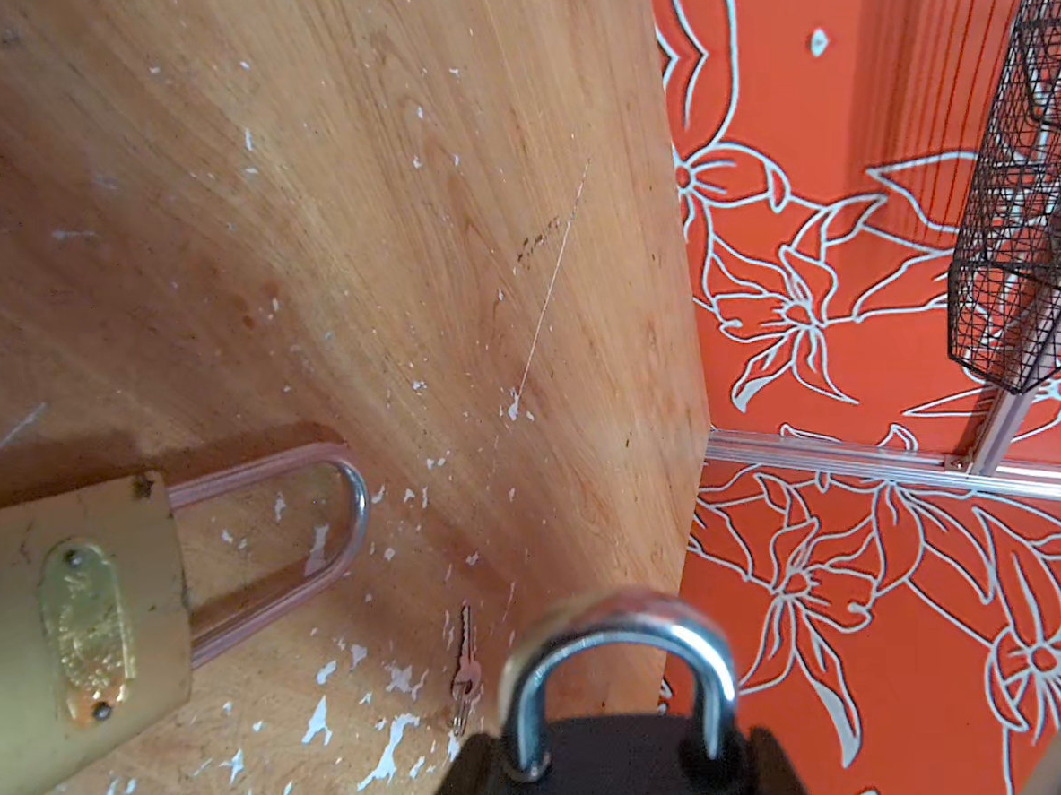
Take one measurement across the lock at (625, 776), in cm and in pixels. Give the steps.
Physical size: about 3.3 cm
Edge pixels: (502, 770), (745, 782)
Size in pixels = sqrt((745 - 502)^2 + (782 - 770)^2) = 243 px
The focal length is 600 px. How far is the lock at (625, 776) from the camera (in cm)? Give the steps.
Depth = focal length * physical size / size in pixels = 600 * 3.3 / 243 = 8.1 cm
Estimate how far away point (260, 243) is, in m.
0.17
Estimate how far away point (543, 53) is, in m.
0.32
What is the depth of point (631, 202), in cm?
48.9
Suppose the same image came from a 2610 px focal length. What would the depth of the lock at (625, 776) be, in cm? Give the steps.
Depth = focal length * physical size / size in pixels = 2610 * 3.3 / 243 = 35.4 cm
